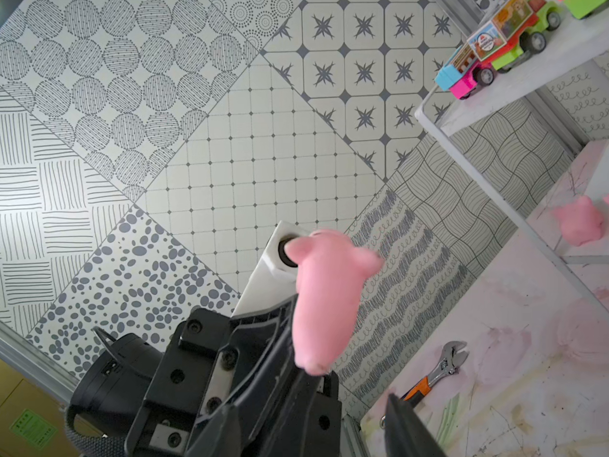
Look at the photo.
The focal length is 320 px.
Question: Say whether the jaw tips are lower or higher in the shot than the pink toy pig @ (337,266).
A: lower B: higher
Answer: A

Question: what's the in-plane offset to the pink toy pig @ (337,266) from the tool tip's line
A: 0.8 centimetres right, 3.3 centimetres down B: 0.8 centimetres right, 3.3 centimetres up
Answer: B

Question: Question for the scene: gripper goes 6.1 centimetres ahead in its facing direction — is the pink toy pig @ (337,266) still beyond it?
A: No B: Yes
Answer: A

